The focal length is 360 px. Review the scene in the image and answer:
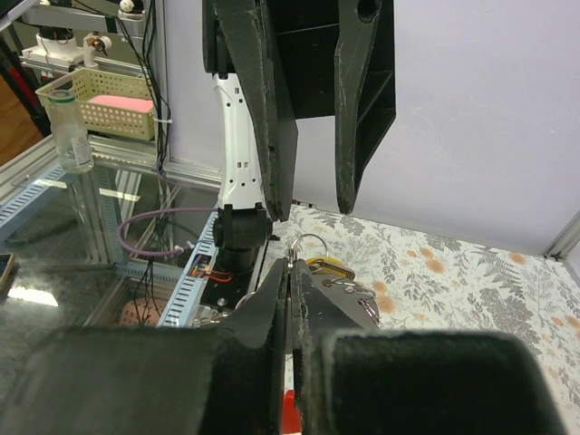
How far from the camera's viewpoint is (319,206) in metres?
0.912

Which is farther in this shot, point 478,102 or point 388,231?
point 388,231

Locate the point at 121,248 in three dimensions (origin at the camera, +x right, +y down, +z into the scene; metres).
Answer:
(-0.312, 0.049, 0.642)

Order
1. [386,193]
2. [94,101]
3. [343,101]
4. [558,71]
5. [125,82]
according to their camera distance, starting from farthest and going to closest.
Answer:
1. [125,82]
2. [94,101]
3. [386,193]
4. [558,71]
5. [343,101]

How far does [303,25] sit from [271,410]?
0.164 meters

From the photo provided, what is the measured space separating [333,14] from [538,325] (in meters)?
0.751

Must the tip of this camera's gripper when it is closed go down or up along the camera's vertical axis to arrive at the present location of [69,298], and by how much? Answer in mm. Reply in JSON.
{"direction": "down", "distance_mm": 101}

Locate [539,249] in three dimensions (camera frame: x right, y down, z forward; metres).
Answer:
(0.648, 0.074, 0.923)

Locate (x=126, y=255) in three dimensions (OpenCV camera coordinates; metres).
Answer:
(-0.299, 0.060, 0.632)

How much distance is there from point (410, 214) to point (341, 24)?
0.814 m

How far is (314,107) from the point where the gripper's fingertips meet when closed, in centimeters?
10.0

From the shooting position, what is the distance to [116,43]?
118.8cm

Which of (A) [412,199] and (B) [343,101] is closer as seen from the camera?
(B) [343,101]

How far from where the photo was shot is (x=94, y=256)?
2.022 feet

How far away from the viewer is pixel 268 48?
0.148 m

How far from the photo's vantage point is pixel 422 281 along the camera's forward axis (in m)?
0.716

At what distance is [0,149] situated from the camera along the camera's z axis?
1.890m

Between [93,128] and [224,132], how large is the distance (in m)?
0.588

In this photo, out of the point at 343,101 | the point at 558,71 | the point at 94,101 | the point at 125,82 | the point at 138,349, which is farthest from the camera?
the point at 125,82

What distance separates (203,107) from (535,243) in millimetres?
894

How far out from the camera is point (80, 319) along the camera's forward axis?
52.1cm

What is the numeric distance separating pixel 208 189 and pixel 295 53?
2.258ft

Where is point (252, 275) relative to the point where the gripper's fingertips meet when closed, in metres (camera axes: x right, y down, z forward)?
(-0.072, 0.077, 0.487)

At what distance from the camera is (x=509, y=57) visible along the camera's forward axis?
0.661 meters

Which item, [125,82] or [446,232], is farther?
[125,82]

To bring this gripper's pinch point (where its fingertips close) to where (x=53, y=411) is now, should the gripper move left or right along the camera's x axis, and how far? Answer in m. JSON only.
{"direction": "left", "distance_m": 0.020}

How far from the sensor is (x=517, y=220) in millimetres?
878
